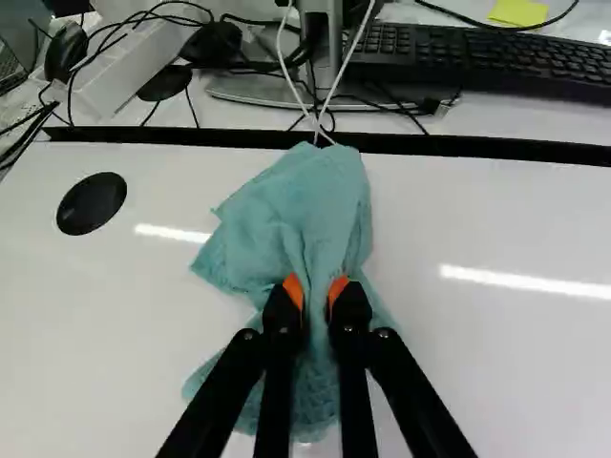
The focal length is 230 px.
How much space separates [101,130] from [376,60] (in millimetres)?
392

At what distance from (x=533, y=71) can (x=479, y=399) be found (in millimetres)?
345

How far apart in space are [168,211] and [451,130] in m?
0.340

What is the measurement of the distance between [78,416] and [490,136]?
48.4 cm

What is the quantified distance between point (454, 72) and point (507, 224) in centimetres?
19.0

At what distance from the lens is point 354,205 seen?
0.165 metres

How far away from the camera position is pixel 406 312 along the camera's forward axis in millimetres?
192

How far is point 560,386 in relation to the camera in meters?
0.160

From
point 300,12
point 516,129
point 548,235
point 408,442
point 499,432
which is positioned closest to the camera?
point 408,442

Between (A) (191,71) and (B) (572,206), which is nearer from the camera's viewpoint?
(B) (572,206)

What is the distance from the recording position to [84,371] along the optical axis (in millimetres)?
194

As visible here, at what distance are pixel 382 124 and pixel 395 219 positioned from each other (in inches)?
5.08

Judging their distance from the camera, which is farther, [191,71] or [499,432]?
[191,71]

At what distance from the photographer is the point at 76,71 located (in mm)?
304

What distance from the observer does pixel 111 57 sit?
317 mm

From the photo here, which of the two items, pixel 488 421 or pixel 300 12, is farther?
pixel 300 12

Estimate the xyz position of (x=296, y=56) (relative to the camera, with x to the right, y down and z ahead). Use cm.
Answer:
(-2.0, -20.1, 25.1)

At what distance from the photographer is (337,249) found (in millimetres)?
148

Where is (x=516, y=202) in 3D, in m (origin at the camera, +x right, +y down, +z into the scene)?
(0.203, -0.035, 0.226)

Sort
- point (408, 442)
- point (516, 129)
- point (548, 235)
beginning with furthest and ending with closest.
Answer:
point (516, 129)
point (548, 235)
point (408, 442)

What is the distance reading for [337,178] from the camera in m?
0.174

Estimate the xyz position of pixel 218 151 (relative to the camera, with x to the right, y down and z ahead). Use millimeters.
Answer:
(-122, -110, 289)

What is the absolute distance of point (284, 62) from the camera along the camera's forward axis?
255mm
